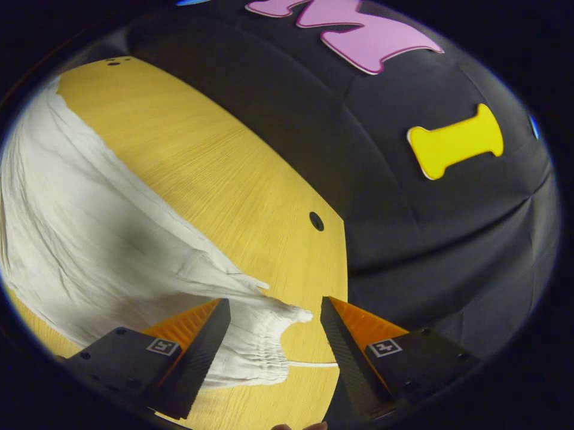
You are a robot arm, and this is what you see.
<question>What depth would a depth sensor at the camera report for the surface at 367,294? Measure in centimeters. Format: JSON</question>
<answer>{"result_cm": 55.0}</answer>
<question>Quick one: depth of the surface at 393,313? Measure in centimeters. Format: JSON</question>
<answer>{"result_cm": 50.4}</answer>
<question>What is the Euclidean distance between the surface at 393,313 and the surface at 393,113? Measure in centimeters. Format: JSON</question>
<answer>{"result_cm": 66.7}</answer>
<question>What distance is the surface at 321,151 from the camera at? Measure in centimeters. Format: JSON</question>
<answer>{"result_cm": 41.6}</answer>
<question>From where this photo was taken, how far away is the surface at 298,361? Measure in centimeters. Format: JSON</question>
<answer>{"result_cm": 18.0}</answer>
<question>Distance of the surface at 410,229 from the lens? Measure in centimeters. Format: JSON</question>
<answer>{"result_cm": 52.3}</answer>
